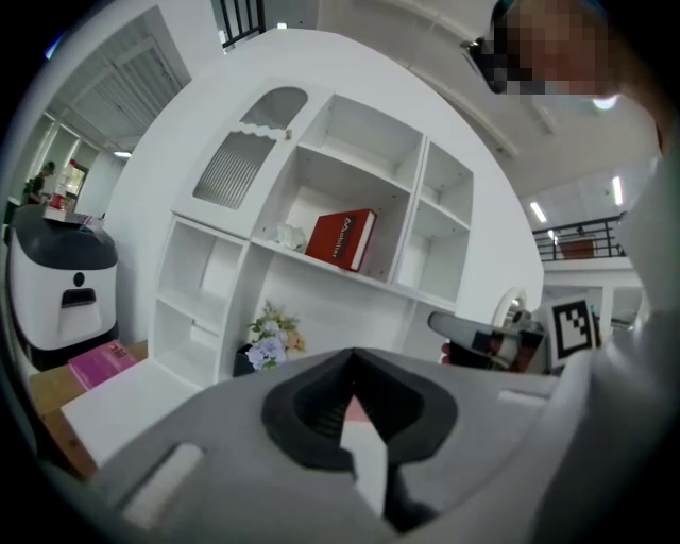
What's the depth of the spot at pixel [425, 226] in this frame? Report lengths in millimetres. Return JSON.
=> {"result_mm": 654}
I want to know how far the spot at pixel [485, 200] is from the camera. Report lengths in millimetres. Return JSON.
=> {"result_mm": 867}
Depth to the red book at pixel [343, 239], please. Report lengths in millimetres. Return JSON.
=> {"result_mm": 452}
